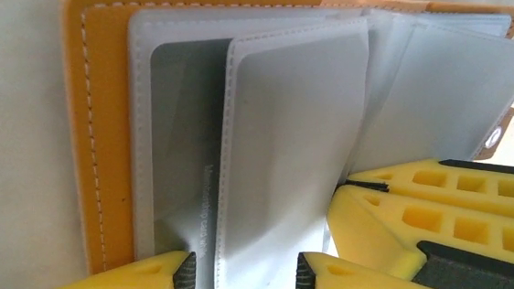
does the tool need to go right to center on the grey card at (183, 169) Nope.
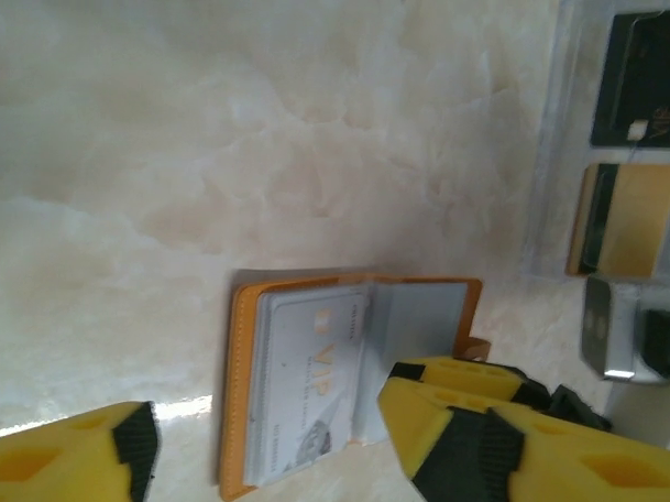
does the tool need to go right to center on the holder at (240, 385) Nope.
